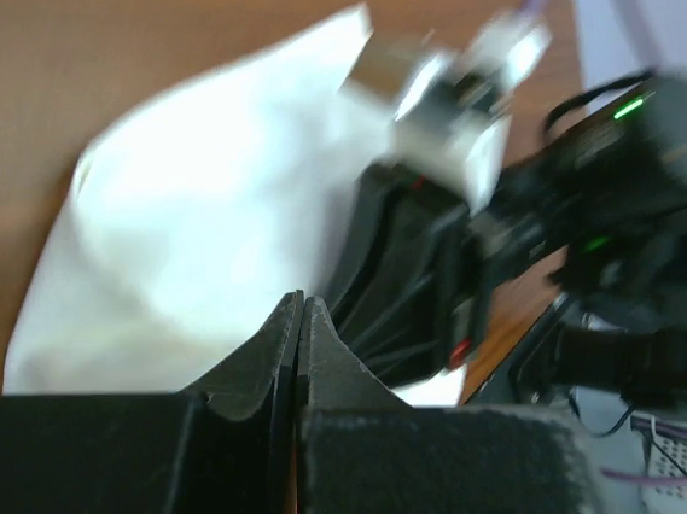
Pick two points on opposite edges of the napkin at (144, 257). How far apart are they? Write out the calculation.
True span ≈ 21.4 cm
Endpoints: (7, 354), (359, 107)
Span in the image = √((359 − 7)² + (354 − 107)²) = 430 px
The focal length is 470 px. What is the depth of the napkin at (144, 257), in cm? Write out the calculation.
Distance = focal length × true span / span in the image = 470 × 21.4 / 430 = 23.4 cm
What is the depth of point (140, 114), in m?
0.191
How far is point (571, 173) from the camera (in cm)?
22.7
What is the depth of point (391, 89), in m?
0.181
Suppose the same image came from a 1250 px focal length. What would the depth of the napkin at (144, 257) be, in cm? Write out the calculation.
Distance = focal length × true span / span in the image = 1250 × 21.4 / 430 = 62.2 cm
